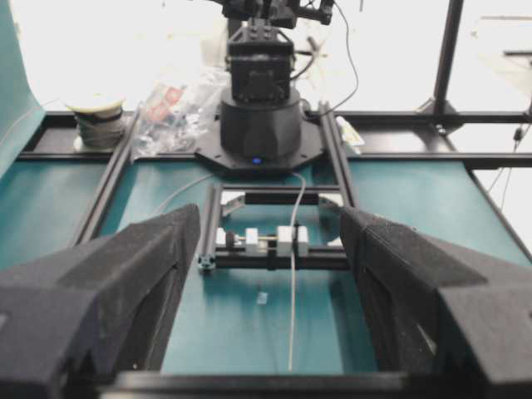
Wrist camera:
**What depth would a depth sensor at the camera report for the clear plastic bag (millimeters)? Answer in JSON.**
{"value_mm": 906}

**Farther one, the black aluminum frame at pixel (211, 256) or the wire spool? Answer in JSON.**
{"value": "wire spool"}

